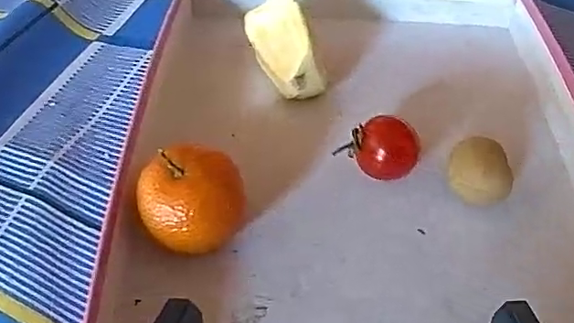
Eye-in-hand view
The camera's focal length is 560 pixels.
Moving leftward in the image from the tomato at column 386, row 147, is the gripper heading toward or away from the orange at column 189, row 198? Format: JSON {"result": "toward"}
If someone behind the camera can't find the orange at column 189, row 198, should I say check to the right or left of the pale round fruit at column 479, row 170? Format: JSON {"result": "left"}
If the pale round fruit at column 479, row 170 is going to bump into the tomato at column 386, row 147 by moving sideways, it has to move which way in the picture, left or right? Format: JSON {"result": "left"}
